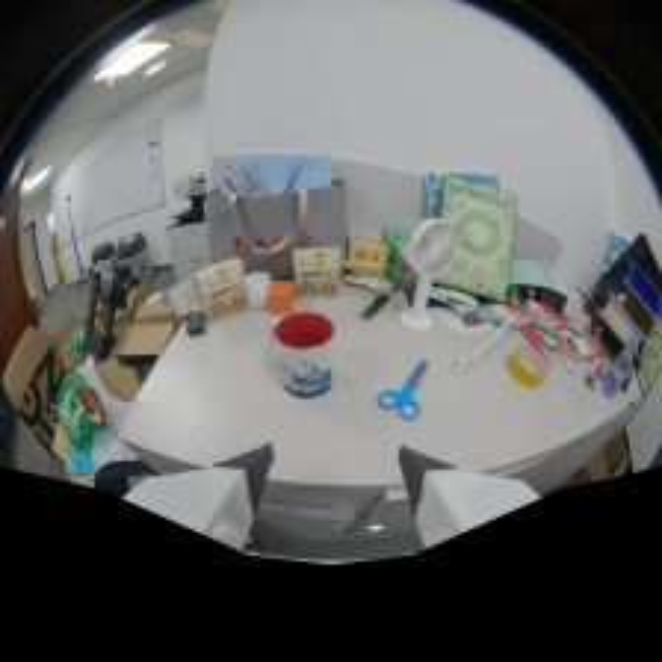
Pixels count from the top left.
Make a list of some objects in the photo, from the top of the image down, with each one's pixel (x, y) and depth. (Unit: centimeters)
1. gray shopping bag: [264, 234], 51.8 cm
2. white fan: [430, 246], 40.0 cm
3. yellow box: [370, 258], 60.4 cm
4. beige box: [317, 270], 53.3 cm
5. white mug: [258, 282], 52.0 cm
6. beige box: [220, 291], 47.6 cm
7. orange box: [279, 294], 50.3 cm
8. cardboard box: [140, 341], 106.8 cm
9. white mug: [302, 344], 39.2 cm
10. yellow tape roll: [527, 364], 35.7 cm
11. cardboard box: [122, 382], 92.5 cm
12. blue scissors: [403, 400], 34.7 cm

